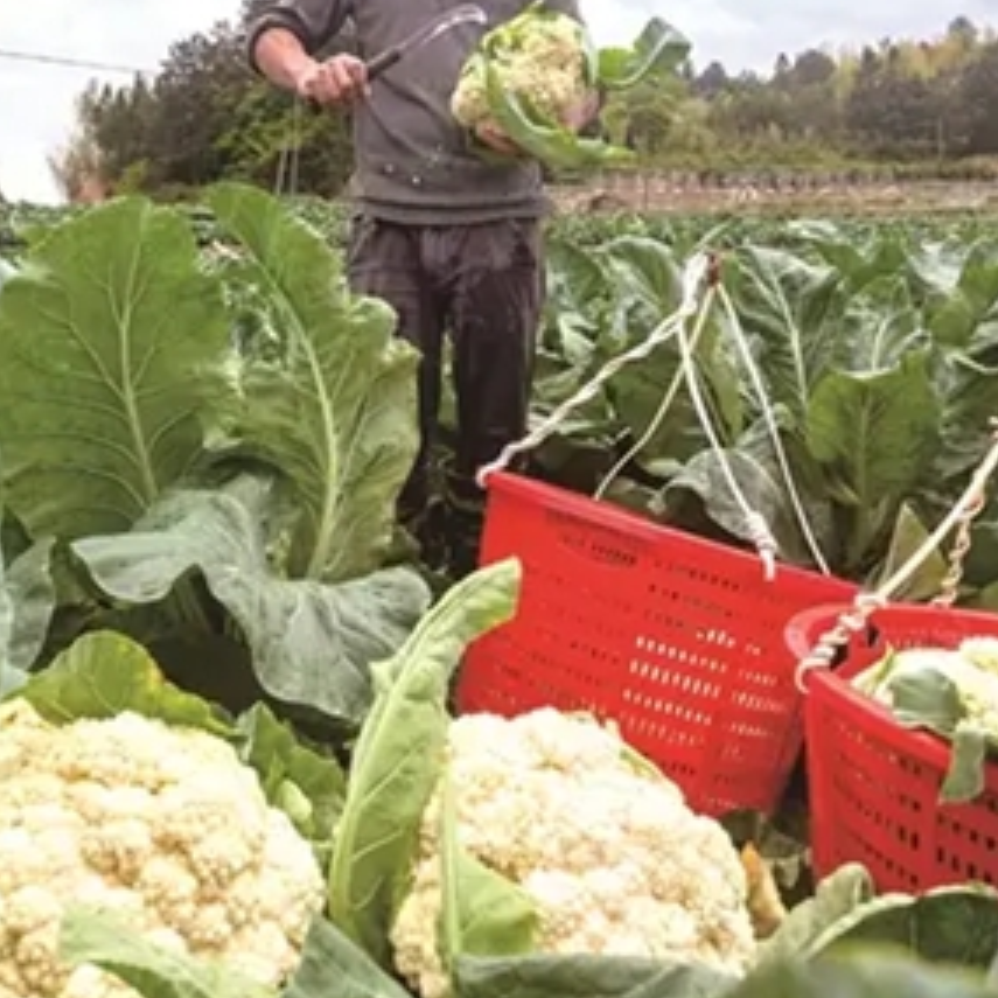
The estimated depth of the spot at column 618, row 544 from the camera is 2.65 metres.
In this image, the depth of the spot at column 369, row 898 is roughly 1.73 metres.
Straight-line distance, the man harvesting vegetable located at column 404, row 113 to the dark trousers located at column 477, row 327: 0.44 metres.
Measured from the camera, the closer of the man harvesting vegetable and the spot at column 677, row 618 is the spot at column 677, row 618.
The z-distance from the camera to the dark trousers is 4.03 metres.
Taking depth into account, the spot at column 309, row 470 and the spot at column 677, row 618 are 0.53 metres apart.
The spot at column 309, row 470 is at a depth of 2.80 metres.
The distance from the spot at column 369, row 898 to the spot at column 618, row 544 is 0.98 metres.
